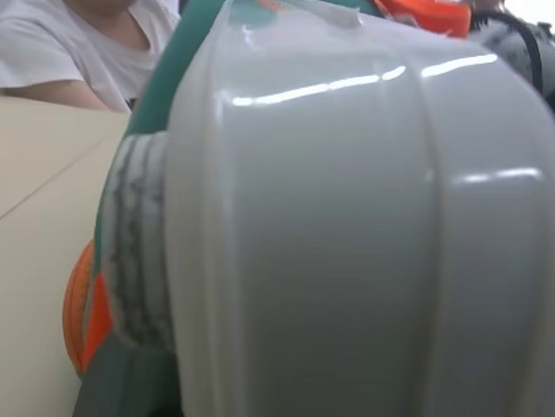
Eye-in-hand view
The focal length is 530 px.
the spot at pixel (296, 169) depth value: 5.5 centimetres
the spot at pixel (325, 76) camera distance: 6.5 centimetres
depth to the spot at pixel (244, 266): 5.2 centimetres
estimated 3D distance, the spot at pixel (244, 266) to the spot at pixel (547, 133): 4.0 centimetres
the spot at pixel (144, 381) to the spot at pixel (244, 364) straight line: 1.7 centimetres
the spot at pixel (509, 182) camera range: 5.9 centimetres
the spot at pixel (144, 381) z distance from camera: 6.3 centimetres
